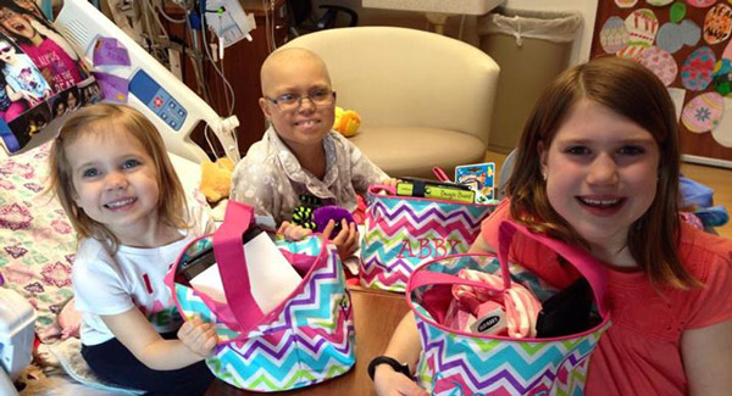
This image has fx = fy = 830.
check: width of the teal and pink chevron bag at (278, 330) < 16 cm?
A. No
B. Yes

A

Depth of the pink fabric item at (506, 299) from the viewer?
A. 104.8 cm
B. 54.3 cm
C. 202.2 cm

A

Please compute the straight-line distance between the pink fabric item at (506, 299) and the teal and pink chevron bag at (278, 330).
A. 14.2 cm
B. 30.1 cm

B

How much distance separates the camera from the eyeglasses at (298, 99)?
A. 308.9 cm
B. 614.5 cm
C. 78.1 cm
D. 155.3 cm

D

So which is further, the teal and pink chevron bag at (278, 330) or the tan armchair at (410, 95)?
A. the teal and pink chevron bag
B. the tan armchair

B

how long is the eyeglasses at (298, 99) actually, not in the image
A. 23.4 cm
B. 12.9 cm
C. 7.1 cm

B

